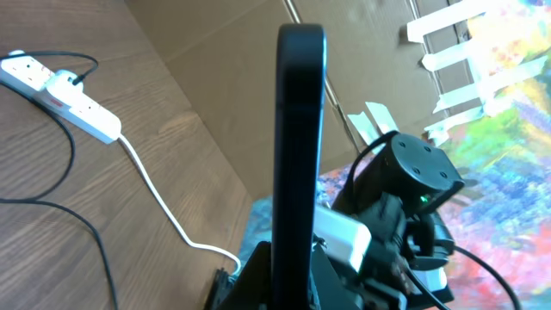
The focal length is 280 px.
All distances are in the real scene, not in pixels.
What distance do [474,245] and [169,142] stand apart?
1257 millimetres

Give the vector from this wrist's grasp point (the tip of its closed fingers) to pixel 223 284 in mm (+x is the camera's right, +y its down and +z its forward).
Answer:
(-131, 288, 600)

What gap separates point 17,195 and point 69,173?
85 mm

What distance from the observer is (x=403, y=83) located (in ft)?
2.92

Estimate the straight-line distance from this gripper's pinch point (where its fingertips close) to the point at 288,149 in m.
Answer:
0.05

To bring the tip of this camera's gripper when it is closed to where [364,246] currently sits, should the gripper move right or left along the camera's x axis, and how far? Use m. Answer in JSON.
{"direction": "right", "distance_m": 0.050}

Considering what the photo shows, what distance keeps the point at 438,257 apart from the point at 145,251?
512 millimetres

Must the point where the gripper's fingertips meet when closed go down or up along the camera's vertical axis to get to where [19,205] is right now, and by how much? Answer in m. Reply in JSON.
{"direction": "down", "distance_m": 0.037}

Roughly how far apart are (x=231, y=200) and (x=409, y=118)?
0.66 metres

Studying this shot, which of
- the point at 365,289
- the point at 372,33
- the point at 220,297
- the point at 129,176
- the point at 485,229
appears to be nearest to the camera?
the point at 365,289

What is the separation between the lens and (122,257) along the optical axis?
502 mm

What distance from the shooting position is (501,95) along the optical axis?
0.88 m

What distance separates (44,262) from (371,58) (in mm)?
904

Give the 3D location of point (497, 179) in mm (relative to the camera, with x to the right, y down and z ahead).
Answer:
(810, 87, 1014)

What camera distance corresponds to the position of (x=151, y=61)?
85.7 centimetres

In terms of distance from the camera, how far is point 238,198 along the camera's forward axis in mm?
1001

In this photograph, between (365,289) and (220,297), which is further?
(220,297)

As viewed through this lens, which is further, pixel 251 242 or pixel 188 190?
pixel 251 242

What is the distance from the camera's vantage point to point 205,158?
91.4 cm

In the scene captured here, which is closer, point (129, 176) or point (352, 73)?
point (129, 176)

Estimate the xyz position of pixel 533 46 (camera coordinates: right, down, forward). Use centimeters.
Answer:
(76.1, -32.2, 82.1)

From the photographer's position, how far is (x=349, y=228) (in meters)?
0.16

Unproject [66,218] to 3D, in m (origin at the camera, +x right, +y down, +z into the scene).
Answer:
(-0.335, 0.100, 0.442)

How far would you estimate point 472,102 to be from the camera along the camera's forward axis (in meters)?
0.90

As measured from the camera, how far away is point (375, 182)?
0.23 meters

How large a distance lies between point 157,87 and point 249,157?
0.39m

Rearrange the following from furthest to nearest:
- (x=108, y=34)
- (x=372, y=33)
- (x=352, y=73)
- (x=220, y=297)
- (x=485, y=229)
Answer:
(x=485, y=229), (x=352, y=73), (x=372, y=33), (x=108, y=34), (x=220, y=297)
